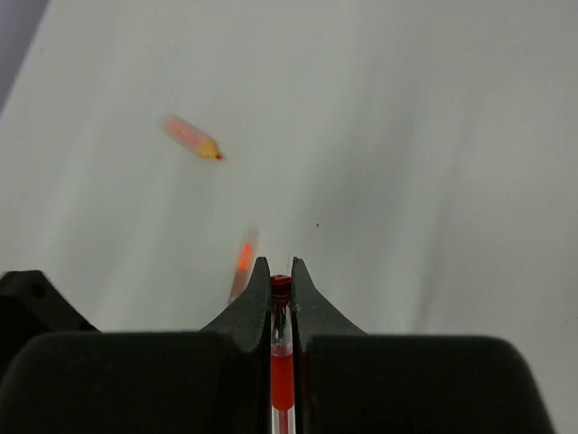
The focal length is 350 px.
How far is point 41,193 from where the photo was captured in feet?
1.545

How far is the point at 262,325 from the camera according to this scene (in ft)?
0.269

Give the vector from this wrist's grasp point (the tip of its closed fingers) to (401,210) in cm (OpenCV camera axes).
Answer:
(10.7, -2.8, 17.5)

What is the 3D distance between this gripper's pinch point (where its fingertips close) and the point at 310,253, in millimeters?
194

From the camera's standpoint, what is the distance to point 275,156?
37.5cm

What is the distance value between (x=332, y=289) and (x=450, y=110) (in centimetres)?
20.1

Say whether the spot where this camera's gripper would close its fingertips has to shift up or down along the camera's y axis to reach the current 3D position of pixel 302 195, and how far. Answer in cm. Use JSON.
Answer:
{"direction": "up", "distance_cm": 4.3}

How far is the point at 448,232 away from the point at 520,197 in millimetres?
65

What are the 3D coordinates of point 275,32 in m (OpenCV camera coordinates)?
(-0.014, -0.218, 0.412)

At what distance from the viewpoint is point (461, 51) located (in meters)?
0.338

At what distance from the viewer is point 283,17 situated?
0.413m

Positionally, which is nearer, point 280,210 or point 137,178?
point 280,210

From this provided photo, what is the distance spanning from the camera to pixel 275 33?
0.411 metres

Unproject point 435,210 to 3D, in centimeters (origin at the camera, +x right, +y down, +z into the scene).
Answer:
(13.3, -0.7, 31.4)

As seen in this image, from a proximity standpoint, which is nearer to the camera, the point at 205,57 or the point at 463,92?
the point at 463,92

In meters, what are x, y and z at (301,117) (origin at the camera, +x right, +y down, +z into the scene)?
(0.015, -0.106, 0.376)

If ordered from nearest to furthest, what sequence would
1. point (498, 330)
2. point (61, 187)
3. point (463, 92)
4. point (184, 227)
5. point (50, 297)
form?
point (50, 297)
point (498, 330)
point (463, 92)
point (184, 227)
point (61, 187)

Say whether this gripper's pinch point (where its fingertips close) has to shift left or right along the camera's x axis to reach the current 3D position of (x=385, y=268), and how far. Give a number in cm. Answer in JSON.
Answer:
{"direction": "right", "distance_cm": 9.0}

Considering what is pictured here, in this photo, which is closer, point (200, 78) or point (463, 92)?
point (463, 92)

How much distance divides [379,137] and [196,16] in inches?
11.78

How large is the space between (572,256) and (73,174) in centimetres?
54.5

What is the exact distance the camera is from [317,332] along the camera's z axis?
0.076 meters

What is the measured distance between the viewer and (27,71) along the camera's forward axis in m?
0.538

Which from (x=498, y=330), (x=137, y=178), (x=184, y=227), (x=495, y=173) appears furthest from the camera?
(x=137, y=178)

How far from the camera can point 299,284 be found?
113 mm

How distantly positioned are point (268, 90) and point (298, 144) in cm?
7.8
